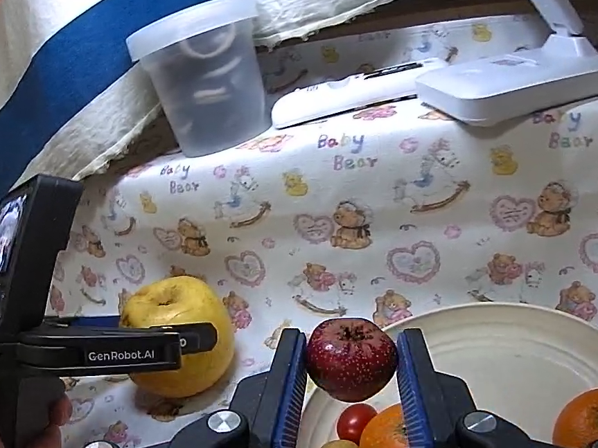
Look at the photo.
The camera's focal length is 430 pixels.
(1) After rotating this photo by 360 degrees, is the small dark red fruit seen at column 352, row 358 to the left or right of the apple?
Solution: right
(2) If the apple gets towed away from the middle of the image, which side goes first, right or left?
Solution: left
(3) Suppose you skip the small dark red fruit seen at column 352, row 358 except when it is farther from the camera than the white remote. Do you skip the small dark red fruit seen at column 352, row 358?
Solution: yes
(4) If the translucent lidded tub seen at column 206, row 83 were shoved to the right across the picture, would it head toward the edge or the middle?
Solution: the middle
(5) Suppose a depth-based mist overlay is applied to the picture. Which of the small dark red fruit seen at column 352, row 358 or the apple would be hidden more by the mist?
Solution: the apple
